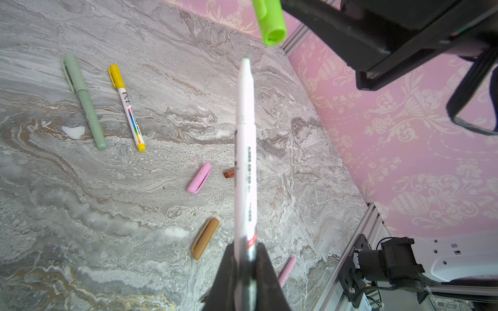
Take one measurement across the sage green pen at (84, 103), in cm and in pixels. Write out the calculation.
True size ≈ 13.9 cm
Opposite edges: (65, 53), (102, 149)
Size in pixels = √((102 - 65)² + (149 - 53)²) = 103 px
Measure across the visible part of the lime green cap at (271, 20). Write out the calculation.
True size ≈ 1.1 cm
Opposite edges: (258, 24), (284, 17)
Size in pixels = √((284 - 258)² + (24 - 17)²) = 27 px
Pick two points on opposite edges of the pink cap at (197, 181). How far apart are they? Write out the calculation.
True size ≈ 5.7 cm
Opposite edges: (190, 192), (210, 164)
Size in pixels = √((210 - 190)² + (192 - 164)²) = 34 px
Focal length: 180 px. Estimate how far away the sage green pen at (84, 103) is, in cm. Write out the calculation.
Distance = focal length × true size / size in pixels = 180 × 13.9 / 103 = 24.3 cm
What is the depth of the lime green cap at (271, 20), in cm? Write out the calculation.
Distance = focal length × true size / size in pixels = 180 × 1.1 / 27 = 7.3 cm
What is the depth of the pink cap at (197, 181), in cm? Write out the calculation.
Distance = focal length × true size / size in pixels = 180 × 5.7 / 34 = 30.2 cm
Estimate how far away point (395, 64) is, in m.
0.096
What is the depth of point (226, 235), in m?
0.287
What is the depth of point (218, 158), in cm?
33.8
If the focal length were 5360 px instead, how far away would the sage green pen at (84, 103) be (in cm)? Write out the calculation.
Distance = focal length × true size / size in pixels = 5360 × 13.9 / 103 = 723.3 cm
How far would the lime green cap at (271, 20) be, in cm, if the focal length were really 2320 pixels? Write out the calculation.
Distance = focal length × true size / size in pixels = 2320 × 1.1 / 27 = 94.5 cm
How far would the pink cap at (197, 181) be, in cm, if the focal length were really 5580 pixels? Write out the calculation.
Distance = focal length × true size / size in pixels = 5580 × 5.7 / 34 = 935.5 cm
